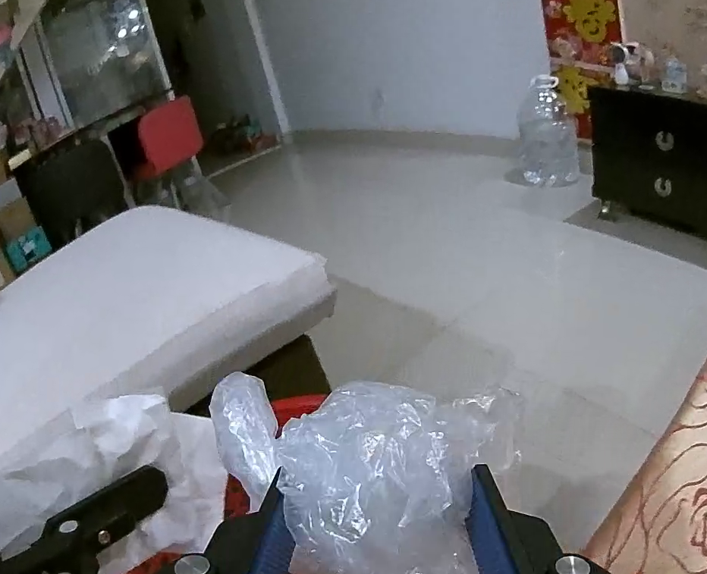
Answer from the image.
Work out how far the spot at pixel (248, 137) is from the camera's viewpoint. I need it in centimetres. 387.8
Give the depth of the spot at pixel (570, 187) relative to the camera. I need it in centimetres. 161.7
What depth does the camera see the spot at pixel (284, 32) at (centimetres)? 302.7
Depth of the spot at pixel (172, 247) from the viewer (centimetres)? 69.4
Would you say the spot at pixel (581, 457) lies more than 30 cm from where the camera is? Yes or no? Yes
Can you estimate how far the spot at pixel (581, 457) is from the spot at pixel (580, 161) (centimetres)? 142.8
